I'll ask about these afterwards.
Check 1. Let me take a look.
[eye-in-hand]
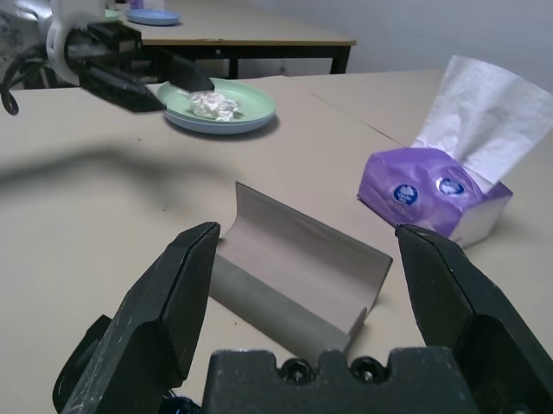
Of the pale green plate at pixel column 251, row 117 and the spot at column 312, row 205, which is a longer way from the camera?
The pale green plate at pixel column 251, row 117
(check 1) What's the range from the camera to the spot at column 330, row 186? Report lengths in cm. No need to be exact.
Approximately 43 centimetres
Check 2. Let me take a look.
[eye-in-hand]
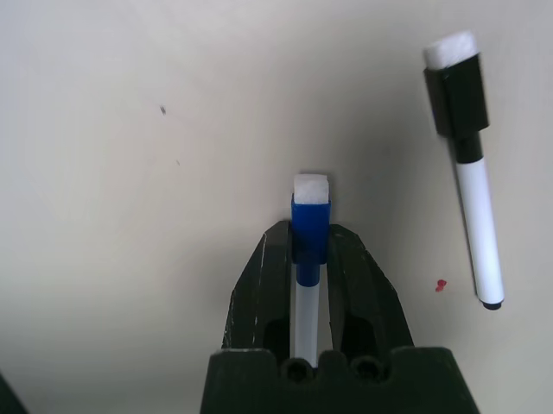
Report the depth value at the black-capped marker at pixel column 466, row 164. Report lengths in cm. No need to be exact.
Approximately 12 centimetres
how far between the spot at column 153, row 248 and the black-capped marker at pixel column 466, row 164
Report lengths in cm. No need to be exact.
Approximately 11 centimetres
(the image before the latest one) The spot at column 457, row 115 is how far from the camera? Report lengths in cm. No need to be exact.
Approximately 34 centimetres
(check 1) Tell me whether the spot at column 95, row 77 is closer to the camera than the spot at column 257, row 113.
Yes
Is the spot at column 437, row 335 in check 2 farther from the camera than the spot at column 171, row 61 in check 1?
No
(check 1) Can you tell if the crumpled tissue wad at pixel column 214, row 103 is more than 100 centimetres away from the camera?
No
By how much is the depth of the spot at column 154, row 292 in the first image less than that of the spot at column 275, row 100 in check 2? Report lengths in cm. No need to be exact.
2 centimetres
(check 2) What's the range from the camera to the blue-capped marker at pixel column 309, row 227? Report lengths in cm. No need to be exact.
Approximately 11 centimetres
